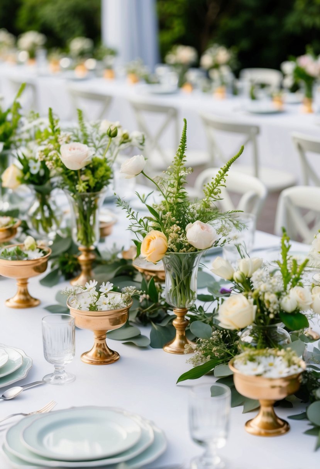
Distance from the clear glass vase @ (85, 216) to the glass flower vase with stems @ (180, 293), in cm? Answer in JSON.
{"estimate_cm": 50.5}
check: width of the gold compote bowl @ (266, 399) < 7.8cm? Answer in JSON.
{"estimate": false}
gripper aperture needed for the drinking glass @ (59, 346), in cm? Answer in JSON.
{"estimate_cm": 6.3}
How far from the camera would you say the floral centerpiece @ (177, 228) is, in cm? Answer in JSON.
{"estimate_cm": 194.3}
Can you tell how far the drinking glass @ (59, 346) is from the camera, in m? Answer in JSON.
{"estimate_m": 1.927}
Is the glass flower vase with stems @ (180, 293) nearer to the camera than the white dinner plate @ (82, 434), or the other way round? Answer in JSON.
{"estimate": "white dinner plate"}
